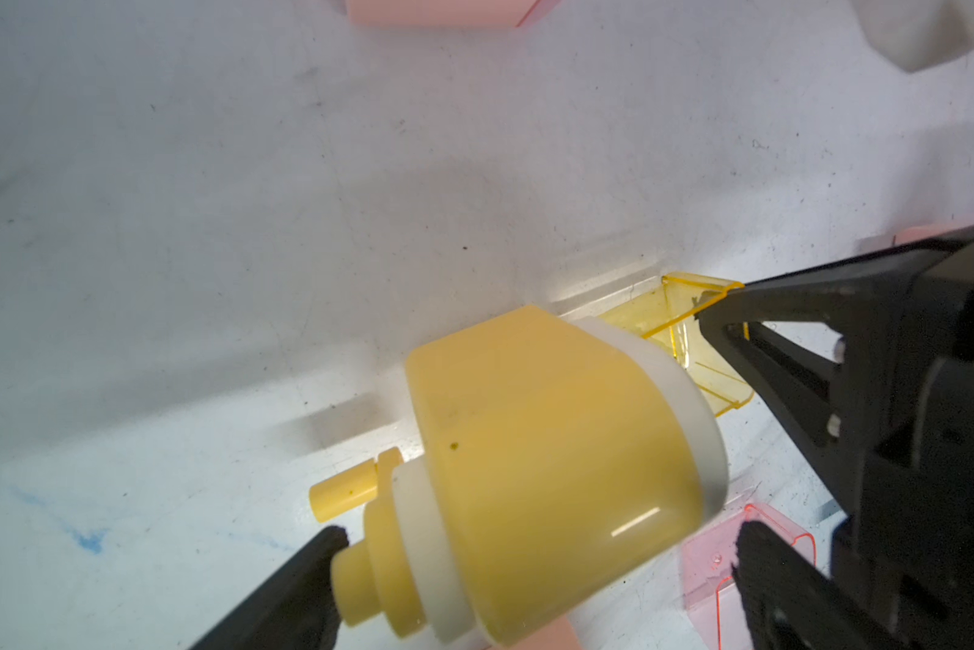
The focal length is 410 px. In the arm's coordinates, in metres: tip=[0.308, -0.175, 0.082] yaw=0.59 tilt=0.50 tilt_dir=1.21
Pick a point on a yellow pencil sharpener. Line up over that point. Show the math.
Yellow pencil sharpener: pixel (555, 447)
Spot straight below the gripper: (521, 538)
Error right in the image ≈ 0.003 m
Error up in the image ≈ 0.026 m
Image right, in the arm's axes = (cos(yaw), sin(yaw)) = (cos(0.59), sin(0.59)) = (0.831, 0.556)
Image up, in the arm's axes = (-sin(yaw), cos(yaw)) = (-0.556, 0.831)
Move = error right × image right + error up × image up = 0.003 × (0.831, 0.556) + 0.026 × (-0.556, 0.831) = (-0.012, 0.023) m
New position = tip + move = (0.308, -0.175) + (-0.012, 0.023) = (0.296, -0.152) m
Length of the move = √((-0.012)² + 0.023²) = 0.026 m
Already lined up (within 0.02 m)? 0.026 ≥ 0.02, so no
